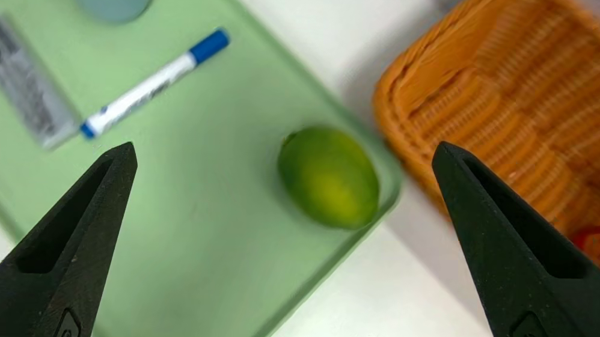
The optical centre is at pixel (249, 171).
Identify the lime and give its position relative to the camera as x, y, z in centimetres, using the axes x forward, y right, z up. [26.4, 5.3, -0.3]
